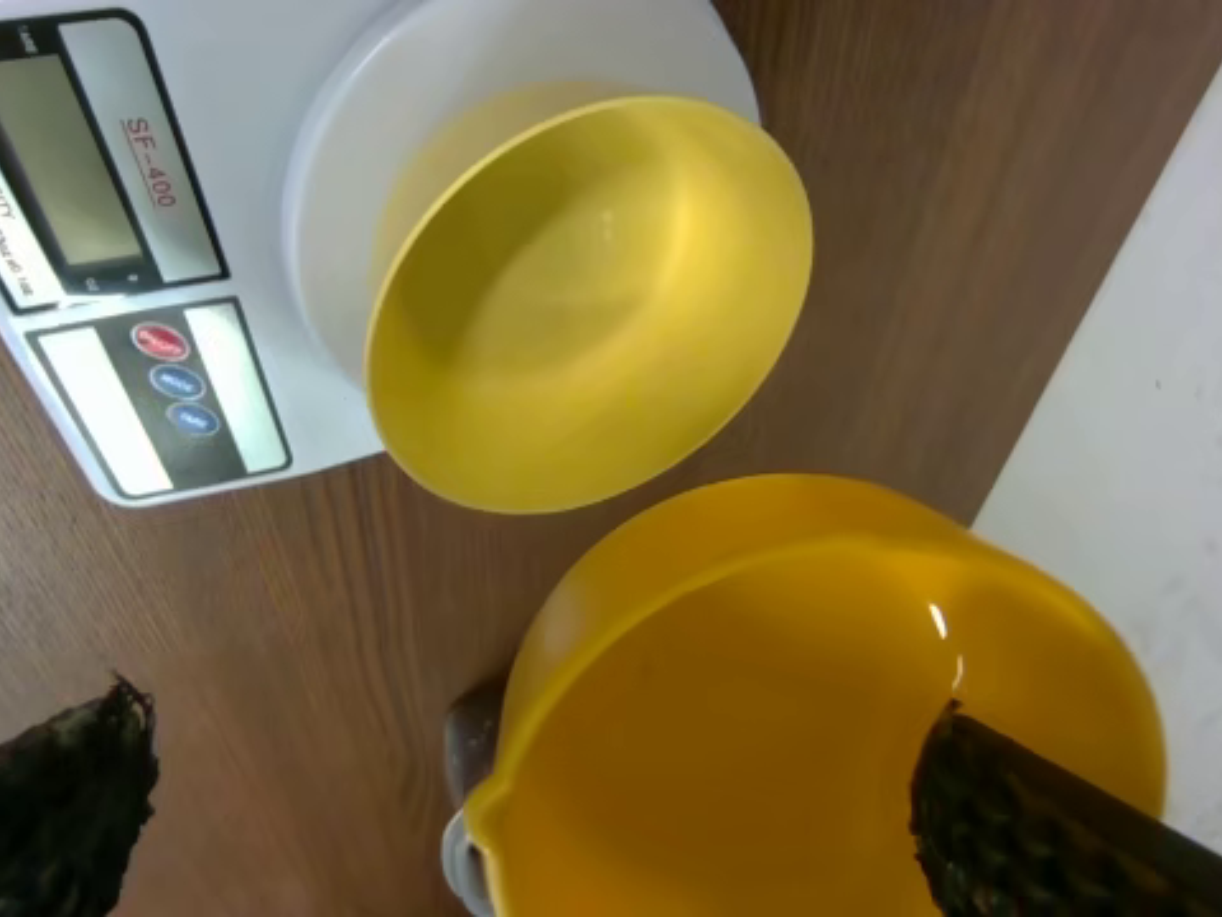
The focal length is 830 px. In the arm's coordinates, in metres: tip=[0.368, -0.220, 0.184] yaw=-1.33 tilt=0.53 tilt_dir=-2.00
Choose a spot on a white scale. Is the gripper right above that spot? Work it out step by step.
White scale: pixel (151, 151)
Going straight down, the gripper lands at: (261, 158)
Error right in the picture ≈ -0.025 m
Error up in the picture ≈ 0.005 m
Picture right, in the arm's axes = (cos(yaw), sin(yaw)) = (cos(-1.33), sin(-1.33)) = (0.238, -0.971)
Picture up, in the arm's axes = (-sin(yaw), cos(yaw)) = (0.971, 0.238)
Move = error right · picture right + error up · picture up = -0.025 · (0.238, -0.971) + 0.005 · (0.971, 0.238) = (-0.001, 0.025) m
Target = tip + move = (0.368, -0.220) + (-0.001, 0.025) = (0.367, -0.195) m
Length of the move = √((-0.001)² + 0.025²) = 0.025 m
Lined up (within 0.02 m)? 0.025 ≥ 0.02, so no
